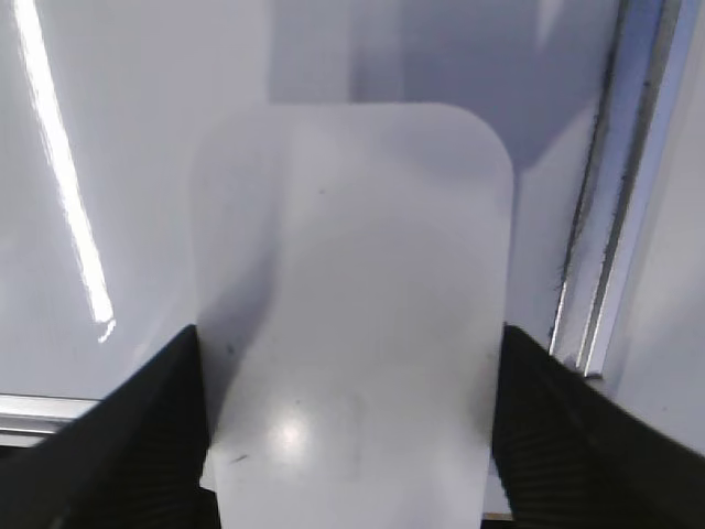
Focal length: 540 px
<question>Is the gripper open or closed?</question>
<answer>Partly open, around a white object</answer>
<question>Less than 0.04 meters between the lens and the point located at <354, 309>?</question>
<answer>no</answer>
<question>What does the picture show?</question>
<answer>A smooth white object with rounded corners sits between two dark gripper fingers, in front of pale, shiny panels with metal edging.</answer>
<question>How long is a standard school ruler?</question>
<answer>A standard school ruler is about 30 centimetres long.</answer>
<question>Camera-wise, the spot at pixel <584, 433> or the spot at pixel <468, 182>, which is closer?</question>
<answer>the spot at pixel <584, 433></answer>
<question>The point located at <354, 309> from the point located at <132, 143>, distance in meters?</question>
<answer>0.103 meters</answer>
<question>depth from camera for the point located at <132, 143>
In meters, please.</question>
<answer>0.167 meters</answer>
